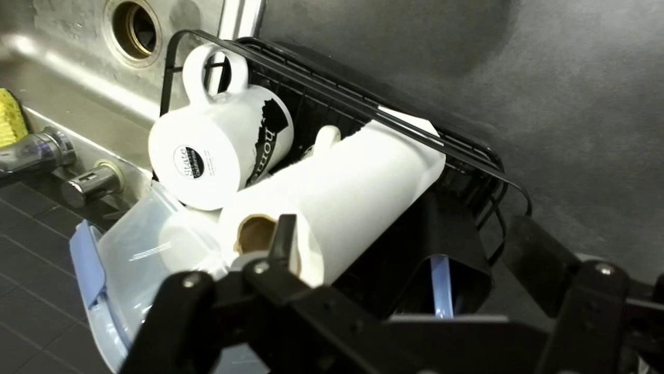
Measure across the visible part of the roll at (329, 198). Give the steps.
Physical size ≈ 6.4 cm
Edge pixels: (308, 158), (359, 255)
Size in the image = sqrt((359 - 308)^2 + (255 - 158)^2) = 110 px
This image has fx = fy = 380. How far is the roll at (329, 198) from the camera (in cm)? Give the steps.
Distance = focal length * physical size / size in the image = 380 * 6.4 / 110 = 22.1 cm
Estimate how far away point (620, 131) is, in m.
0.335
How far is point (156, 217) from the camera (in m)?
0.316
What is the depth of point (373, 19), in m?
0.364
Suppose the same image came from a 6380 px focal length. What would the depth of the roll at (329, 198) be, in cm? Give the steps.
Distance = focal length * physical size / size in the image = 6380 * 6.4 / 110 = 371.2 cm
